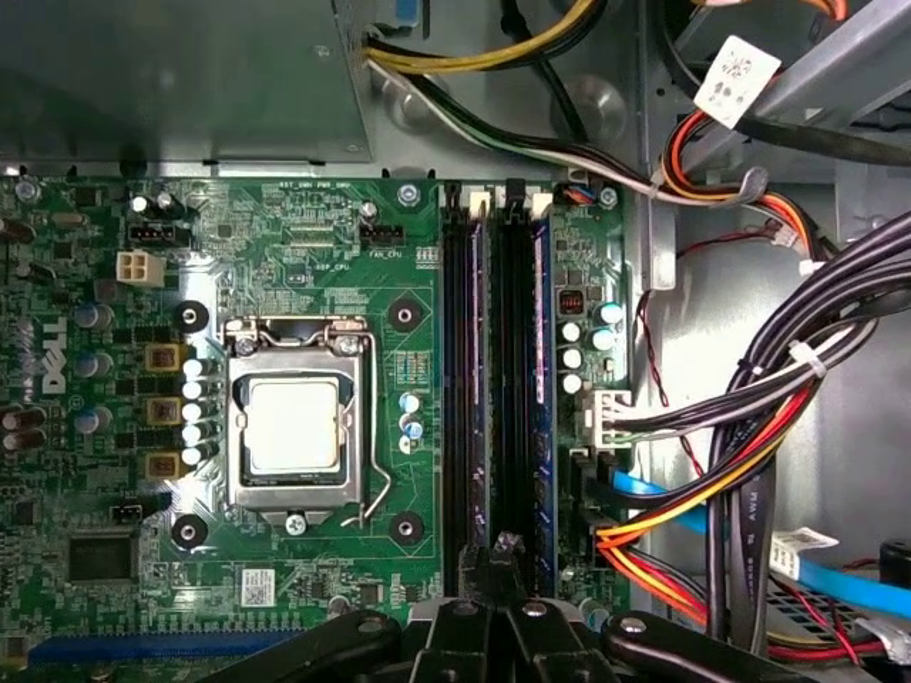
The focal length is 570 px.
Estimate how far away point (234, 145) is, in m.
0.193
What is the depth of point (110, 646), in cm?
18.6
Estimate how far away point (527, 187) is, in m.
0.206
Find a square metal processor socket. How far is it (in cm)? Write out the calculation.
Location: (292, 411)
Endpoints: (292, 377), (292, 473)
Size in pixels = 473 - 377 = 96 px
Physical size ≈ 3.2 cm
Distance = focal length * physical size / size in pixels = 570 * 3.2 / 96 = 19.0 cm
